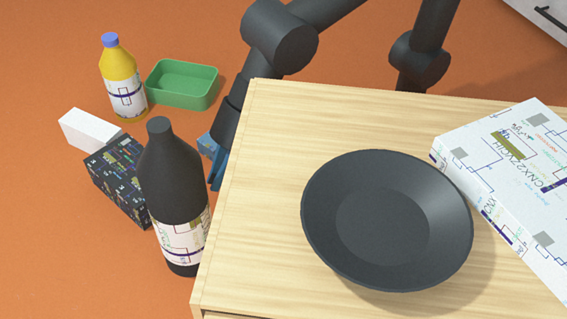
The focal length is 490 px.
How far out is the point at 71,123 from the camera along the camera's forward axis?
93.8cm

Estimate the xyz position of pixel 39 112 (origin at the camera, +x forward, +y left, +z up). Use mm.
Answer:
(1052, 523, 100)

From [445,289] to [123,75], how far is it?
0.74 meters

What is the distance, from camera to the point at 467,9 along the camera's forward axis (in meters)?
1.33

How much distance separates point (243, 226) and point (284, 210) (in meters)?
0.04

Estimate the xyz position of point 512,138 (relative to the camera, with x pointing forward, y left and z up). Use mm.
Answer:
(487, -227, 21)

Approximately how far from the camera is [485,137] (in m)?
0.49

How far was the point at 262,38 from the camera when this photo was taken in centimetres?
64.3

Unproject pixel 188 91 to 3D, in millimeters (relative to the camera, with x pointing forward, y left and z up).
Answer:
(1097, 213, 152)

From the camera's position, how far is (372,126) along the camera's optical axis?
0.54 metres

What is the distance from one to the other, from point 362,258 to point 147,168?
319 mm

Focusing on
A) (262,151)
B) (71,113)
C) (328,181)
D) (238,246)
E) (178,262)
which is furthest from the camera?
(71,113)

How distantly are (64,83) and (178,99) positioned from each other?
0.28 metres

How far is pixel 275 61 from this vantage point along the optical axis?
0.64m

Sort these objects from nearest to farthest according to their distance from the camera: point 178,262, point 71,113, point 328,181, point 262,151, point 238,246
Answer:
1. point 238,246
2. point 328,181
3. point 262,151
4. point 178,262
5. point 71,113

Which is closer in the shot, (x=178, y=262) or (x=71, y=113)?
(x=178, y=262)

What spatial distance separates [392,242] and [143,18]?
3.490ft

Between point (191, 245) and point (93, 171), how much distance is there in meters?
0.26

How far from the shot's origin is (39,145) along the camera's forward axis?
0.99 m

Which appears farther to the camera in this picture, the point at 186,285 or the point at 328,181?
the point at 186,285

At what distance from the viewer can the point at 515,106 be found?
1.697 ft

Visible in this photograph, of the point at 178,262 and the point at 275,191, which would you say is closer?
the point at 275,191

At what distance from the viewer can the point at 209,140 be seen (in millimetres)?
955
